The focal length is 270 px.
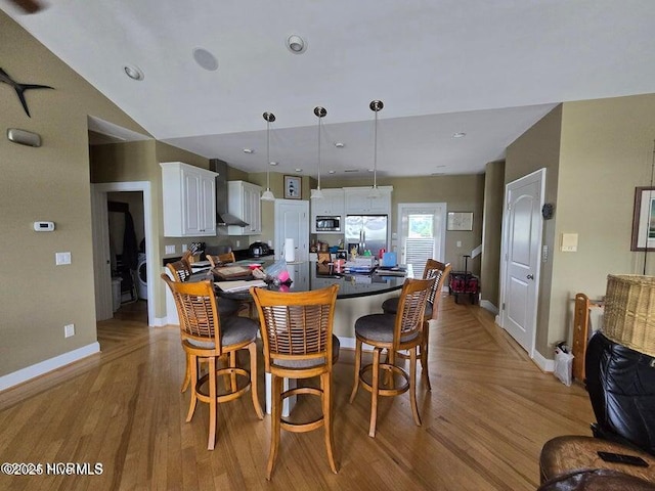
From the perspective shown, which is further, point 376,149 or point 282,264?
point 376,149

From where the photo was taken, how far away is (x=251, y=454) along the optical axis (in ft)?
5.57

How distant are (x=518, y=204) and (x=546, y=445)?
3.09 metres

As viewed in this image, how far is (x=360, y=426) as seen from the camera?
6.34ft

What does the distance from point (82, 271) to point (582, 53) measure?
5.06m

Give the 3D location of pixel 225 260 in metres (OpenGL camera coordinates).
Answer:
(-1.17, -0.17, -3.13)

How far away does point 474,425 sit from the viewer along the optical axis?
195cm

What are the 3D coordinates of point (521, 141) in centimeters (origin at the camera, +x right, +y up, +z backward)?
(238, 128, -334)

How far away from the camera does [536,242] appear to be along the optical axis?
9.61 ft

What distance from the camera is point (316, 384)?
245cm

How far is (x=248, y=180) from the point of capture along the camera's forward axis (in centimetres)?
588

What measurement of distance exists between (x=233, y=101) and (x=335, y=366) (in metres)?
3.01

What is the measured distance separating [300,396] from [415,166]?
4.31 meters

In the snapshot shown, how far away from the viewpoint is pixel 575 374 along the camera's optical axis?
2488mm

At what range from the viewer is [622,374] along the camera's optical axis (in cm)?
114

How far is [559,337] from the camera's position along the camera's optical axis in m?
2.68

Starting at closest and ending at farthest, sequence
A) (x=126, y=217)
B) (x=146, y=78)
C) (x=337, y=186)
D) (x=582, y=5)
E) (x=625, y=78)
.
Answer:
(x=582, y=5), (x=625, y=78), (x=146, y=78), (x=126, y=217), (x=337, y=186)

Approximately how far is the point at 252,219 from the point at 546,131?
4643 mm

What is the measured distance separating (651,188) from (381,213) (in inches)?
151

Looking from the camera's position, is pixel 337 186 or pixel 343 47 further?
pixel 337 186

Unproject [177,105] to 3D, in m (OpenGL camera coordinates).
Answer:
(-1.72, 1.60, -3.12)

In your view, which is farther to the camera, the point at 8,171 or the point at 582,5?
the point at 8,171

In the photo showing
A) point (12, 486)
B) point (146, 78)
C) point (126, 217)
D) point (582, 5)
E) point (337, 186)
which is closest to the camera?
point (12, 486)
